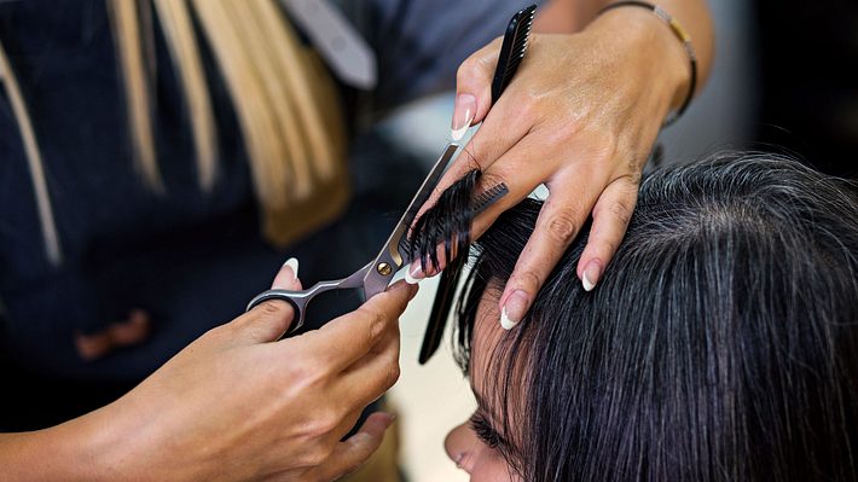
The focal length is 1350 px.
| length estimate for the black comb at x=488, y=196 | 174mm |
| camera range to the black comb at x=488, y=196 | 627mm |
